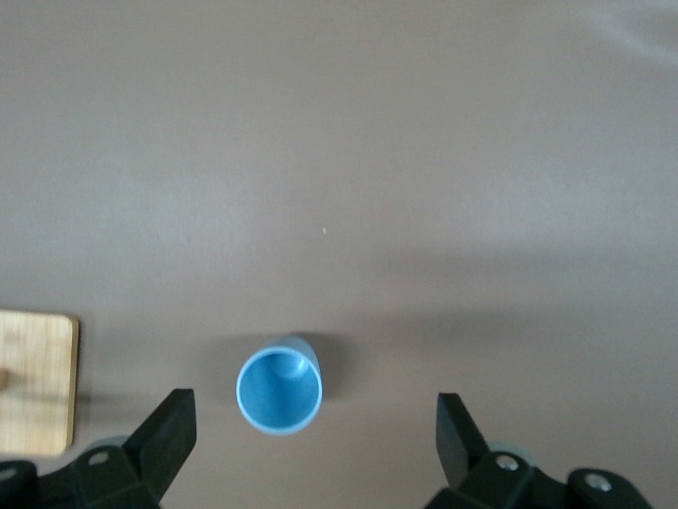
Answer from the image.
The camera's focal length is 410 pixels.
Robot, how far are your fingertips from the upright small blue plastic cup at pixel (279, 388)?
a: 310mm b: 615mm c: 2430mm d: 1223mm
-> a: 310mm
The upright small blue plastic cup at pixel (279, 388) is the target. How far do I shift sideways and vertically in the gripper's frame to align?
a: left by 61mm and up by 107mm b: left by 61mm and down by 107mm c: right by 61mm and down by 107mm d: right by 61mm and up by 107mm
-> b: left by 61mm and down by 107mm
